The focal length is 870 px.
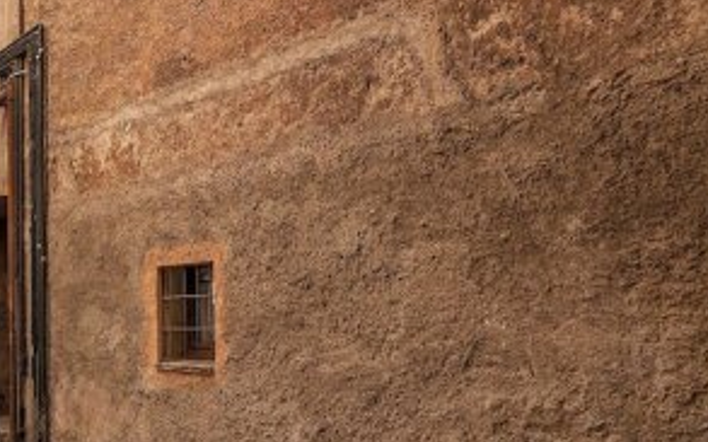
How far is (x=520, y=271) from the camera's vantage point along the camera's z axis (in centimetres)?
377

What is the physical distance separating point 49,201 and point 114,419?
207 centimetres

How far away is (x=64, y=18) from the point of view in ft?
23.4

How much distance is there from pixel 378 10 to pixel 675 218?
5.97ft

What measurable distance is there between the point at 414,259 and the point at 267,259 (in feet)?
3.70

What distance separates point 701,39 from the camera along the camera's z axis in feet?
10.9

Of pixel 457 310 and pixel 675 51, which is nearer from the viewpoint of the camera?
pixel 675 51

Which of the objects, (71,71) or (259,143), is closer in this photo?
(259,143)

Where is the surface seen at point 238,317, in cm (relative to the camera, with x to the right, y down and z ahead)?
(-70, 58, 517)

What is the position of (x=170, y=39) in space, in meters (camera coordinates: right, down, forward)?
(-1.25, -1.23, 5.84)

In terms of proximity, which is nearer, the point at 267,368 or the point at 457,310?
the point at 457,310

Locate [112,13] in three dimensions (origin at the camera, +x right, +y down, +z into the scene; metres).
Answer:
(-1.84, -1.59, 6.48)

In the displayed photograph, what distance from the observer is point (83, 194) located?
6739 millimetres

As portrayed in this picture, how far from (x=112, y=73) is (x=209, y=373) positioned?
250 centimetres

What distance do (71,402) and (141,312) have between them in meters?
1.35

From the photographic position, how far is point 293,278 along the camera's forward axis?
15.8 ft

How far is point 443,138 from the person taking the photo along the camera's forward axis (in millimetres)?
4087

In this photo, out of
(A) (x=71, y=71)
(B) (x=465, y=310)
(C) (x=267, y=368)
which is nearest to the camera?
(B) (x=465, y=310)

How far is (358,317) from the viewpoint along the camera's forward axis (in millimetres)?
4426

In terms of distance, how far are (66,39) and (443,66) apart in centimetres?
416

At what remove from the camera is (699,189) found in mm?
3292

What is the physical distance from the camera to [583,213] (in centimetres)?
360

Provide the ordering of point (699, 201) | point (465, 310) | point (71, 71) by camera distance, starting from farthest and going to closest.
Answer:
point (71, 71) > point (465, 310) > point (699, 201)
